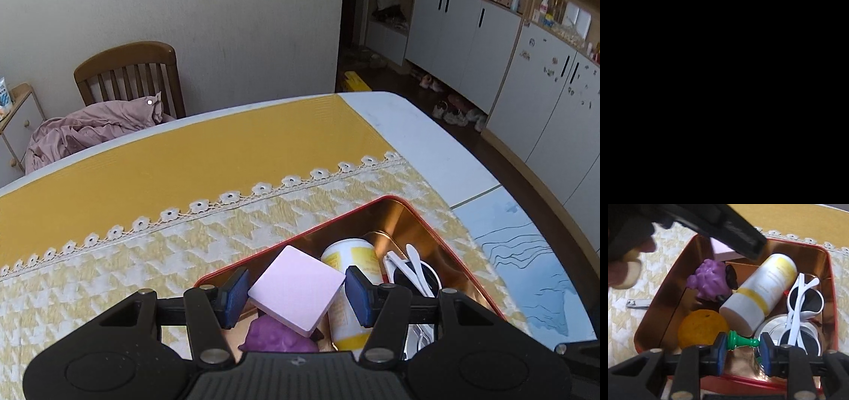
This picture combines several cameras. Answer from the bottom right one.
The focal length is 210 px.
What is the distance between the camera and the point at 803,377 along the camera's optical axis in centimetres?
6.8

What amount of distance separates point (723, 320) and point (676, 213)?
121 mm

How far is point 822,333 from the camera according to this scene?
20.2 cm

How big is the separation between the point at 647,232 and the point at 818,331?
0.182m

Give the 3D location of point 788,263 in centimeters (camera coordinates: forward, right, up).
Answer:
(24.1, 7.2, 4.6)

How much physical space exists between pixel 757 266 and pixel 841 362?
0.230m

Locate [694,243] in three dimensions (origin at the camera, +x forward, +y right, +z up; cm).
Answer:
(27.3, -4.7, 7.8)

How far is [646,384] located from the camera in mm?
63

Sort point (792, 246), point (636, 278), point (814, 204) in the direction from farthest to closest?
point (814, 204)
point (792, 246)
point (636, 278)

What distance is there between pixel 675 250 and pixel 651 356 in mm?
302

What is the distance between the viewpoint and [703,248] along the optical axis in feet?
0.948

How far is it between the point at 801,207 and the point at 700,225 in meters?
0.414

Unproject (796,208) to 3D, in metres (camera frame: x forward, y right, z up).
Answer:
(0.423, 0.154, 0.213)

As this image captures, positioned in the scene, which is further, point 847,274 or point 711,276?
point 847,274

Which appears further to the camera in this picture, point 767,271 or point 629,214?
point 767,271

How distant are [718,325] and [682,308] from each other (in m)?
0.092

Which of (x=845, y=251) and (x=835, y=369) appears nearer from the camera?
(x=835, y=369)

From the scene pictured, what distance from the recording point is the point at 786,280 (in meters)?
0.233

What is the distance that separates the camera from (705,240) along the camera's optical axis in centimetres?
27.9

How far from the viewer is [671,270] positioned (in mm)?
234

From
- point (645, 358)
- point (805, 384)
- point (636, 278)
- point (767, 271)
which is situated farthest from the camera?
point (767, 271)

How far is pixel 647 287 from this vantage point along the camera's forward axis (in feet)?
1.005

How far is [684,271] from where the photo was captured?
26.4cm
